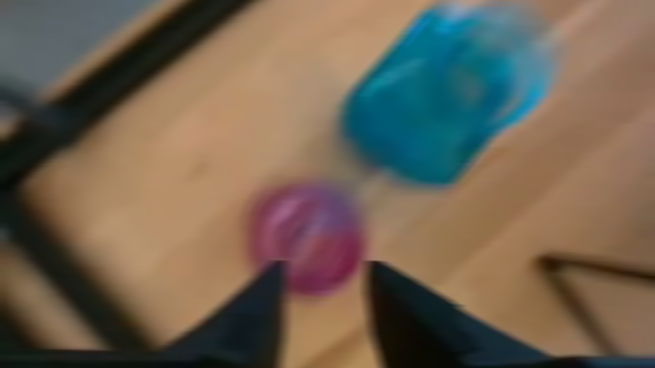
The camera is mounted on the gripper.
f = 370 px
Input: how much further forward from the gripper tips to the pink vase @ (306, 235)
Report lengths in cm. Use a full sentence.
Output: The gripper's remaining advance to be level with the pink vase @ (306, 235) is 13.8 centimetres.
